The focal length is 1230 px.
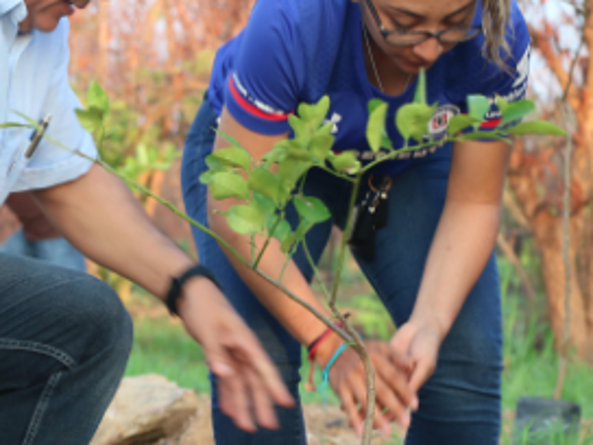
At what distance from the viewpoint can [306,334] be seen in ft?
7.31

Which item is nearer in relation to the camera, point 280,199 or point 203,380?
point 280,199

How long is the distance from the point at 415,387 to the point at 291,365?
399 millimetres

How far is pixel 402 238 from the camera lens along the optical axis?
96.1 inches

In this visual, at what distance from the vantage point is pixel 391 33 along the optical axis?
2172 millimetres

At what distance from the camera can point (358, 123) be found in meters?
2.38

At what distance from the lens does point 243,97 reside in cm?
223

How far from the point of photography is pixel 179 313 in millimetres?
2234

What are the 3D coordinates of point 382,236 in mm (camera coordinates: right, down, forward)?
(168, 29, 2451)

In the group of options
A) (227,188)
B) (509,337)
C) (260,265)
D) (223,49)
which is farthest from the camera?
(509,337)

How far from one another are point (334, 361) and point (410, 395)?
15 cm

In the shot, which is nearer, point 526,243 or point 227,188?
point 227,188

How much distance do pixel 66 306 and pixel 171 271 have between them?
0.67 ft

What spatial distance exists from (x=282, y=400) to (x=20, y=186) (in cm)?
67

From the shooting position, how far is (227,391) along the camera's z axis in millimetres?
2178

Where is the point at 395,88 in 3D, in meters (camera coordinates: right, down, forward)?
(0.19, -0.25, 2.38)

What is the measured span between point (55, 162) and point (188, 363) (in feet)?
16.8

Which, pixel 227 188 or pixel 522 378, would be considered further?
pixel 522 378

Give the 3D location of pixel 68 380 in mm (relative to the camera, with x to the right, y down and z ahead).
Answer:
(-425, 295, 2260)

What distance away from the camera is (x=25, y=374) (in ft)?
7.38

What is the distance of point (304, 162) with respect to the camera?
5.62ft

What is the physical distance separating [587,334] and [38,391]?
567cm

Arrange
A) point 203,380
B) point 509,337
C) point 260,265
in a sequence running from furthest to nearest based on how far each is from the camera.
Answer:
point 509,337, point 203,380, point 260,265
